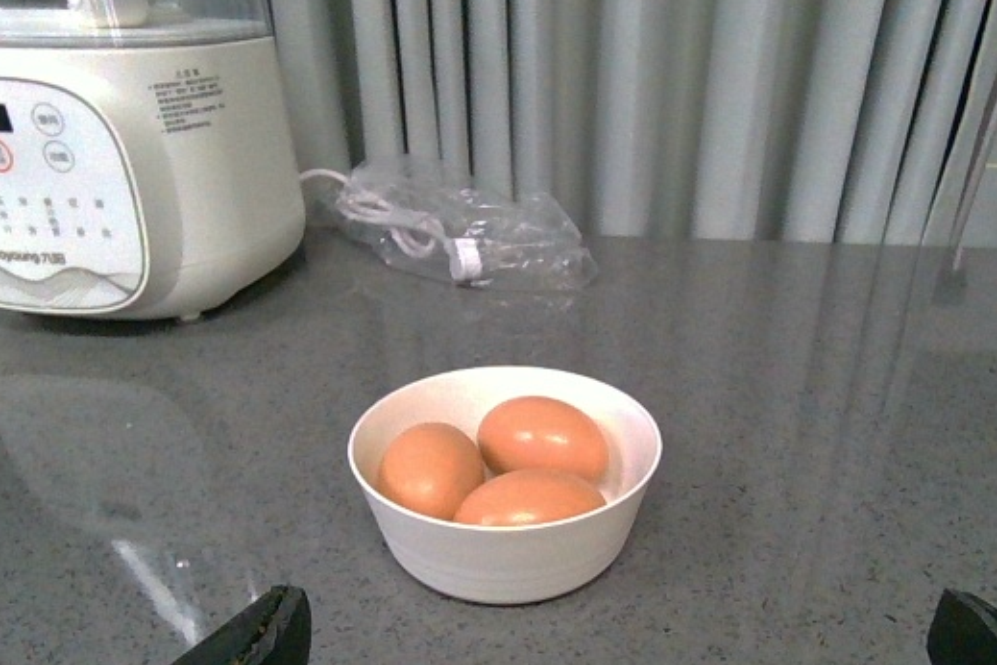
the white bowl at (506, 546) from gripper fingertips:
15.4 centimeters
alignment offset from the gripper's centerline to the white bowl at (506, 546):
2.1 centimeters to the left, 8.7 centimeters down
